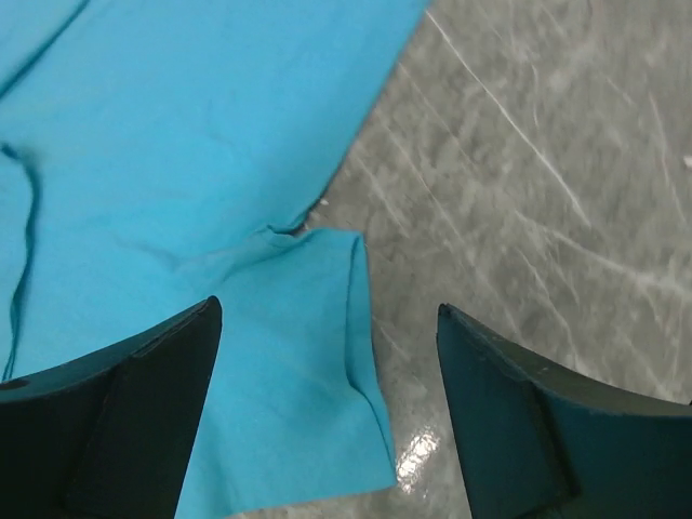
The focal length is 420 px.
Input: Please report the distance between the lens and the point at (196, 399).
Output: 0.127m
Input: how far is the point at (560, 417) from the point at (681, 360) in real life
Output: 0.262m
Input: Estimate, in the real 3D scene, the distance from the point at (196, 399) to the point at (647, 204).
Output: 0.297m
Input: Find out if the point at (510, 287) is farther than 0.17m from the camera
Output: yes
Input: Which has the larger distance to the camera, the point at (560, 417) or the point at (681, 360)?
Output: the point at (681, 360)
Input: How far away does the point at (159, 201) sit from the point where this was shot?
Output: 0.285m
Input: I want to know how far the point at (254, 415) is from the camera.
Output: 0.258m
